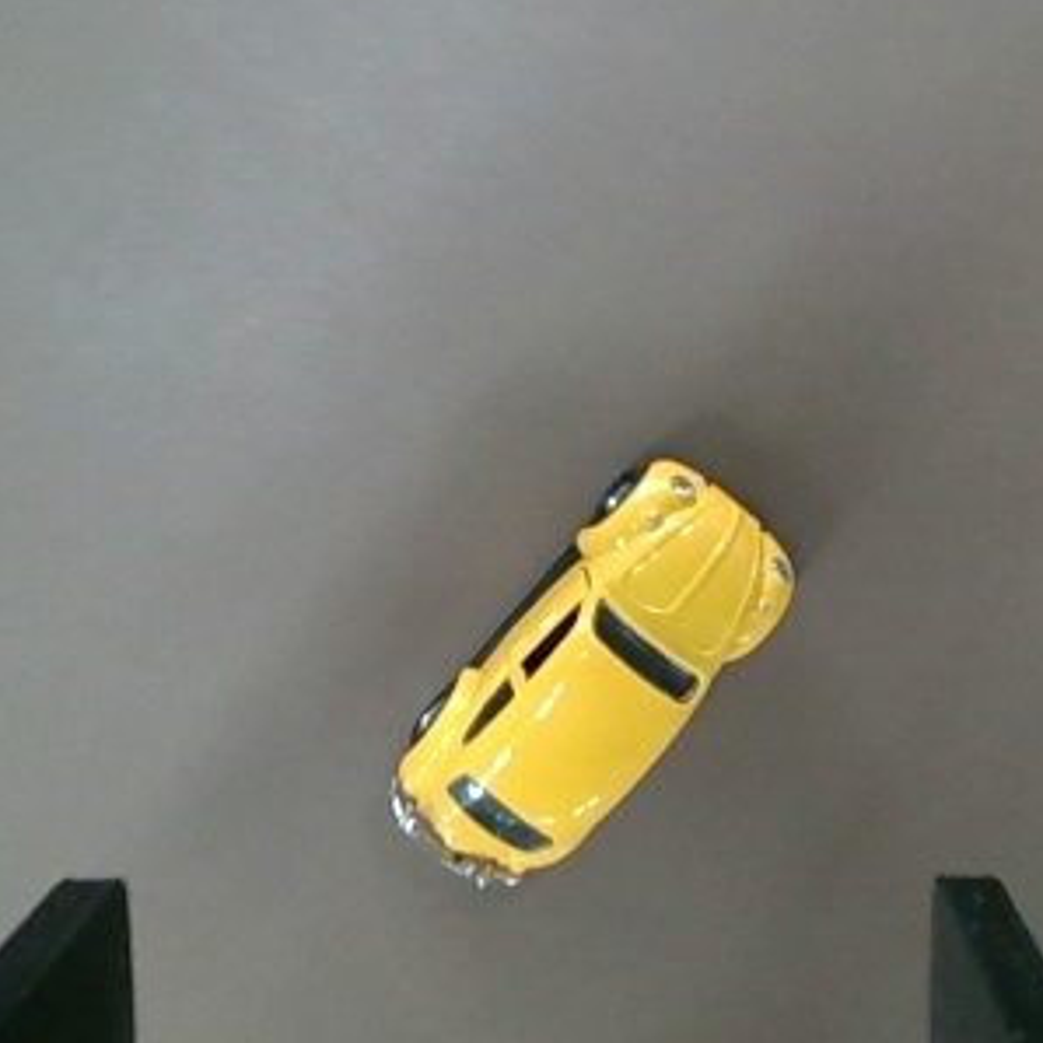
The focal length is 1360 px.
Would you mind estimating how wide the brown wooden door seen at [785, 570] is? no brown wooden door visible
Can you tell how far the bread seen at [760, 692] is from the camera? no bread visible
